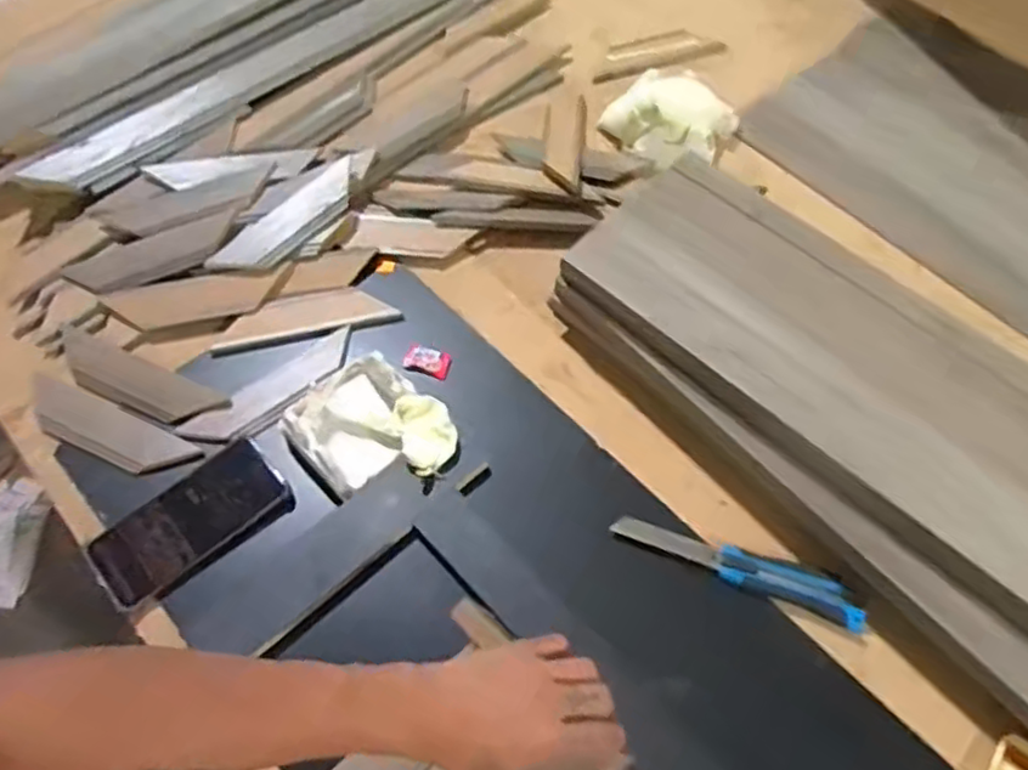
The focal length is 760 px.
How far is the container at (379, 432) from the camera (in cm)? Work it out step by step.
Edge pixels: (340, 368), (434, 476)
Real size parallel to the image plane: about 13.0 cm
Apparent size = sqrt((434 - 340)^2 + (476 - 368)^2) = 143 px
Distance from the camera = focal length * real size / apparent size = 760 * 13.0 / 143 = 69.1 cm
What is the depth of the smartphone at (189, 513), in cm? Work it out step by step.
Edge pixels: (102, 584), (272, 467)
Real size parallel to the image plane: about 17.9 cm
Apparent size = sqrt((272 - 102)^2 + (584 - 467)^2) = 206 px
Distance from the camera = focal length * real size / apparent size = 760 * 17.9 / 206 = 66.0 cm
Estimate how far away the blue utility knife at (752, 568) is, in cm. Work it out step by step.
Edge pixels: (620, 518), (866, 615)
Real size parallel to the image plane: about 23.1 cm
Apparent size = sqrt((866 - 620)^2 + (615 - 518)^2) = 264 px
Distance from the camera = focal length * real size / apparent size = 760 * 23.1 / 264 = 66.5 cm
